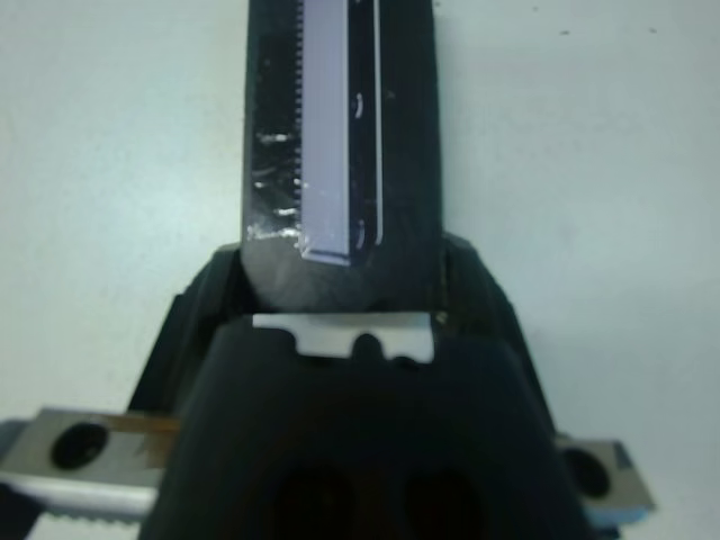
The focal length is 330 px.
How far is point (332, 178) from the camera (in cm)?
9.8
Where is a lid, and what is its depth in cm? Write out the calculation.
Location: (338, 135)
Opposite edges: (245, 156), (439, 156)
Size in the image = 439 − 245 = 194 px
Physical size ≈ 5.8 cm
Depth = focal length × physical size / size in the image = 330 × 5.8 / 194 = 9.9 cm
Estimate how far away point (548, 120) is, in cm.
13.5
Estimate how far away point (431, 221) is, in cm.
9.7
